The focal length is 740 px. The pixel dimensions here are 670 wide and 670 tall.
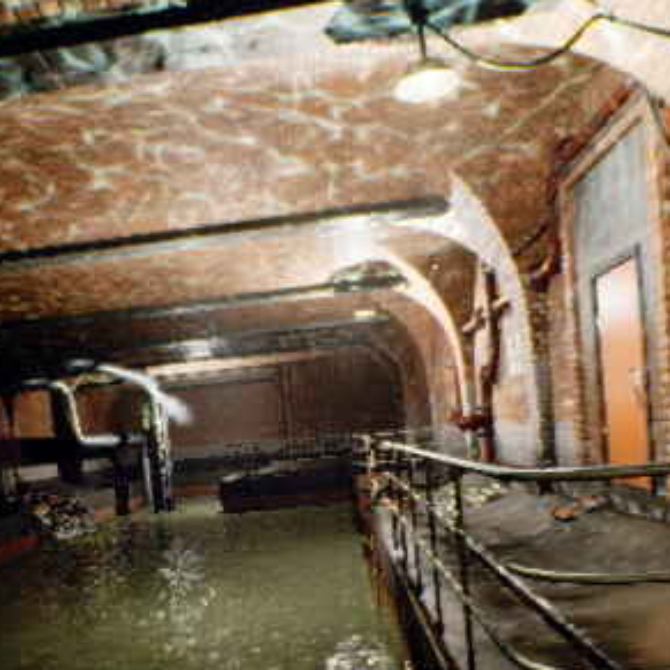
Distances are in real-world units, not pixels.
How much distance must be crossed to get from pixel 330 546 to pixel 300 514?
1.65 metres

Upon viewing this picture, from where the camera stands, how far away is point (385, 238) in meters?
13.5

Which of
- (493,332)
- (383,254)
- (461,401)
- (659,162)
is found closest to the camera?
(659,162)

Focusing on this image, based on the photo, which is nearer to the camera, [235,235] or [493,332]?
[235,235]

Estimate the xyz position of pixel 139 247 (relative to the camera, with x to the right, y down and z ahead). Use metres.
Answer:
(-2.74, -1.15, 10.31)

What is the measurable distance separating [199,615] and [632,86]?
76.5ft

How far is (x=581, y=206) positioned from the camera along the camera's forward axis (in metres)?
8.51

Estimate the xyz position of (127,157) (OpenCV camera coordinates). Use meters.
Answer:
(-2.34, -1.91, 8.49)

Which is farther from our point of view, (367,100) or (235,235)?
(235,235)

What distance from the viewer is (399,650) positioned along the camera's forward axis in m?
8.55

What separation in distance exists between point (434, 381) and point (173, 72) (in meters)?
14.8

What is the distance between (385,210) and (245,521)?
19167mm

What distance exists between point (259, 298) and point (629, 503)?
9.32 m

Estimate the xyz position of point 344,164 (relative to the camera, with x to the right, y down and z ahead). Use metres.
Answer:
(0.04, -1.92, 9.37)

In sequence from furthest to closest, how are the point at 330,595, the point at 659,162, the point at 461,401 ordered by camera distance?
the point at 330,595, the point at 461,401, the point at 659,162

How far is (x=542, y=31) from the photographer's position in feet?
20.3

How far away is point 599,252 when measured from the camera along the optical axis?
802 centimetres

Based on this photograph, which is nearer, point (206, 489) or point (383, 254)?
point (383, 254)

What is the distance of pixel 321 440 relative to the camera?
1165 inches

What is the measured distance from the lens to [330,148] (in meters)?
8.99

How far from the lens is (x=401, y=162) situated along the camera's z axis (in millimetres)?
9501

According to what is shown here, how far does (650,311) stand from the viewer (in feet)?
22.5

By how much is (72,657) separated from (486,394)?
15239mm
